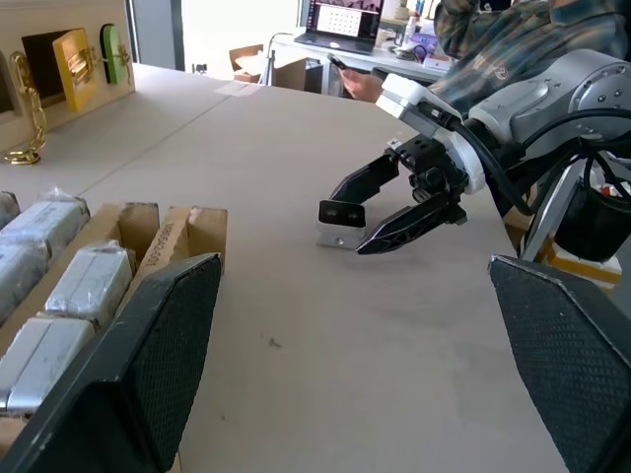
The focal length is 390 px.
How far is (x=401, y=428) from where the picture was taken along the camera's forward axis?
7.57 inches

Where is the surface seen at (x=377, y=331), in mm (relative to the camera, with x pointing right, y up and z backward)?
(40, -58, -244)

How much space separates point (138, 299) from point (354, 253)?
0.800ft

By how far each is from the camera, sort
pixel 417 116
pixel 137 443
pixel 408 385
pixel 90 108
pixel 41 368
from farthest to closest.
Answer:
pixel 90 108
pixel 417 116
pixel 408 385
pixel 41 368
pixel 137 443

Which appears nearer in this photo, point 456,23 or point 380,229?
point 380,229

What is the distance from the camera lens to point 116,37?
53.3 cm

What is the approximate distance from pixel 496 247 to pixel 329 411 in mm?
220

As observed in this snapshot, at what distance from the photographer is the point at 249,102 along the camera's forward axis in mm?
636

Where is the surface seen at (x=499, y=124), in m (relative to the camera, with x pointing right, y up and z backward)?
(0.137, 0.085, -0.284)

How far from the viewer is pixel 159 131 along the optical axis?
485 millimetres

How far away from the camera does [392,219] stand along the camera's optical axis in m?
0.290

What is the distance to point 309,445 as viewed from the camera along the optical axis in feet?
0.588

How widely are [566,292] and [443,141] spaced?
0.236 m

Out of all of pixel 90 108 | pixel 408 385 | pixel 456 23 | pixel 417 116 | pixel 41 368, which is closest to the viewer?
pixel 41 368

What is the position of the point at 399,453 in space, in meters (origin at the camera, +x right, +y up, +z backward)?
(0.040, -0.101, -0.181)

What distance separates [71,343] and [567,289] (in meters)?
0.159

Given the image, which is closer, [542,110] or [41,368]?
[41,368]

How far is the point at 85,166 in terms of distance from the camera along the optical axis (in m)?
0.388

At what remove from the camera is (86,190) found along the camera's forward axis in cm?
35.0

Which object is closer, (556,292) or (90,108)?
(556,292)

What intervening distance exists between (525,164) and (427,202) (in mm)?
94

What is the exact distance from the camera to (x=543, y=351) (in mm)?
78
